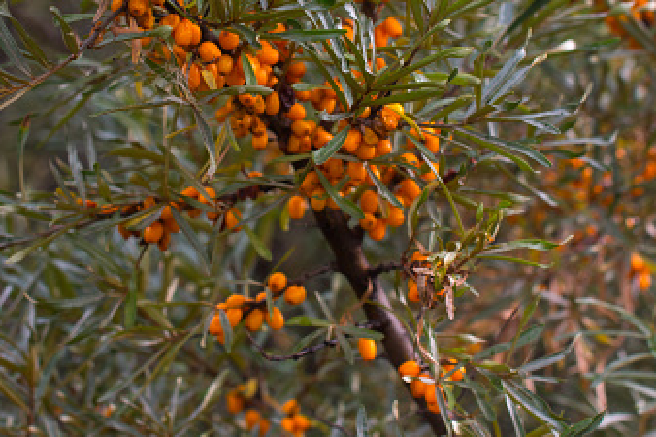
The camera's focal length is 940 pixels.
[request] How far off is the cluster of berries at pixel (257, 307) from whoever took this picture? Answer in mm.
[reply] ~408 millimeters
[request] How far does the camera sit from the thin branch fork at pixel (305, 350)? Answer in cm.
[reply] ~38.1 centimeters
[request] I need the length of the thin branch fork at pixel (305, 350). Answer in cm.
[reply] ~4.7 centimeters
